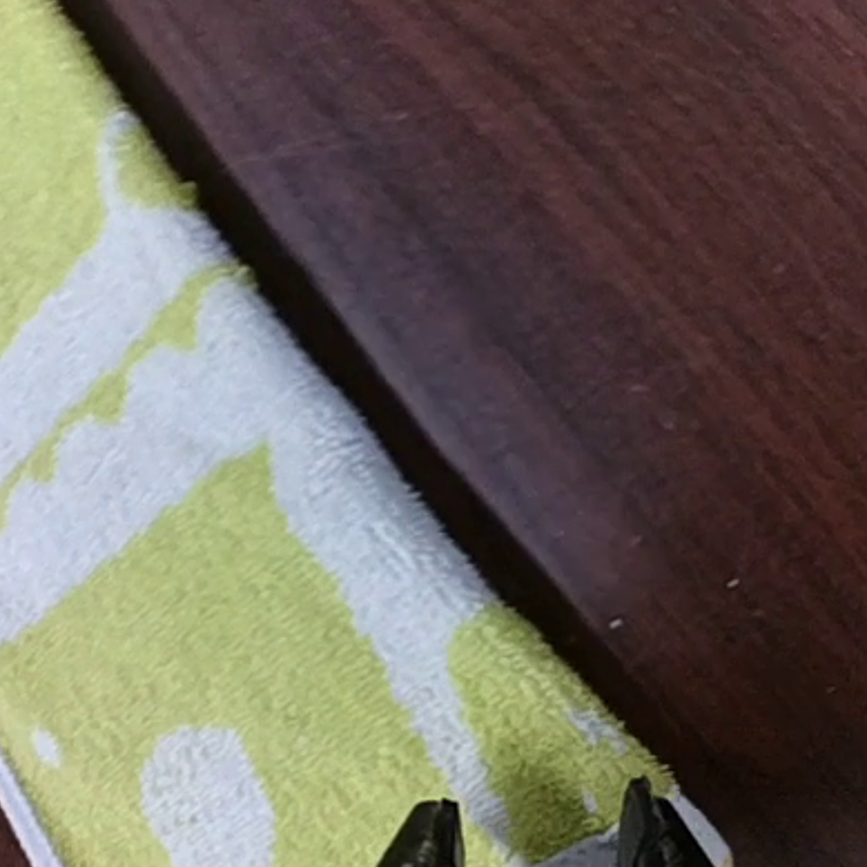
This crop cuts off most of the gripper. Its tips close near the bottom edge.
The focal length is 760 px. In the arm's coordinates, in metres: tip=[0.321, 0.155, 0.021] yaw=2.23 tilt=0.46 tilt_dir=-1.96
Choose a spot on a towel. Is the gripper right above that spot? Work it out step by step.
Towel: pixel (186, 600)
Where the gripper would land: (554, 810)
Offset right in the picture ≈ -0.059 m
Offset up in the picture ≈ 0.028 m
Picture right, in the arm's axes = (cos(yaw), sin(yaw)) = (cos(2.23), sin(2.23)) = (-0.612, 0.790)
Picture up, in the arm's axes = (-sin(yaw), cos(yaw)) = (-0.790, -0.612)
Move = offset right · picture right + offset up · picture up = -0.059 · (-0.612, 0.790) + 0.028 · (-0.790, -0.612) = (0.014, -0.064) m
New position = tip + move = (0.321, 0.155) + (0.014, -0.064) = (0.335, 0.091) m
Length of the move = √(0.014² + (-0.064)²) = 0.066 m
Lined up (within 0.02 m)? 0.066 ≥ 0.02, so no
